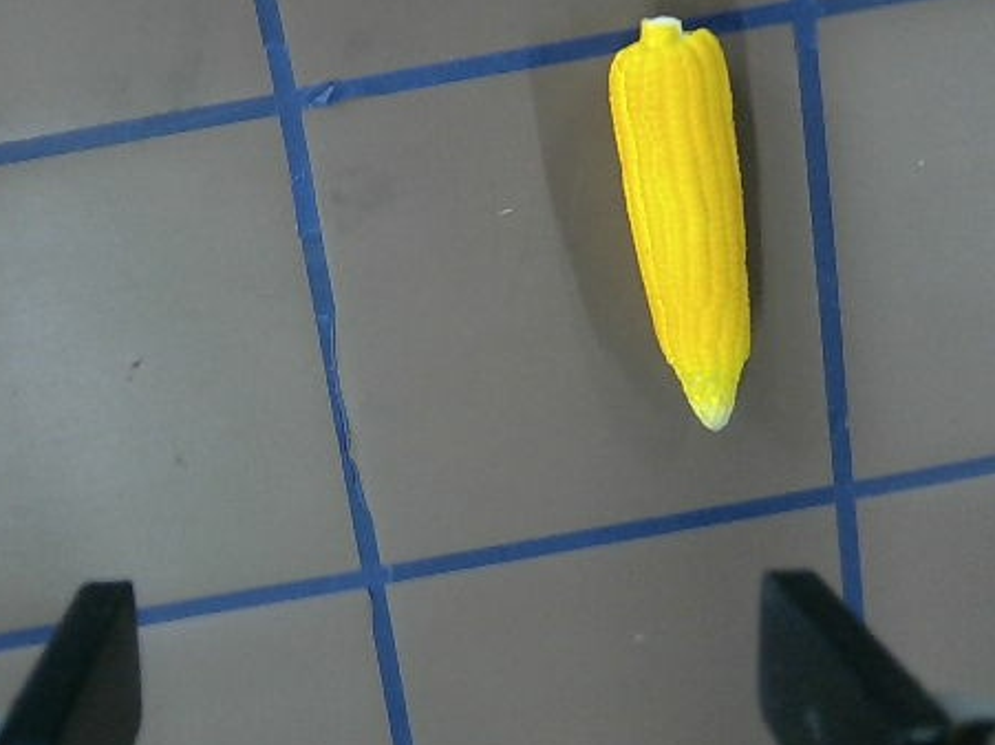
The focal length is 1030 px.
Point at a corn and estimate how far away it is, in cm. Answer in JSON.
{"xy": [667, 87], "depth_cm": 42.1}
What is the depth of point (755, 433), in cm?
50.1
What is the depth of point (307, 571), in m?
0.51
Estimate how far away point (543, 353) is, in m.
0.49
